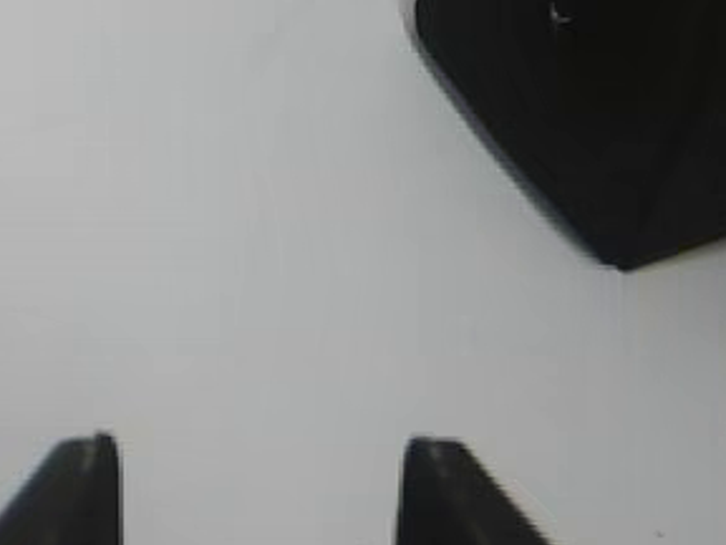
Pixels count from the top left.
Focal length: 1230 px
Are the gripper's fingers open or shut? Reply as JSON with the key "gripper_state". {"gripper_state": "open"}
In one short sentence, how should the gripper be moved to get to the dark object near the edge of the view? Move up and to the right in the image, then look again before gripping, since the object is only partly in view.
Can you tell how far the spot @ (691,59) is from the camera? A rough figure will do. 33 centimetres
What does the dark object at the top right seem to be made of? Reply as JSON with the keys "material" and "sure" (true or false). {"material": "possibly plastic", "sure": false}
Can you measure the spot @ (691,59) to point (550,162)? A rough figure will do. 8 centimetres
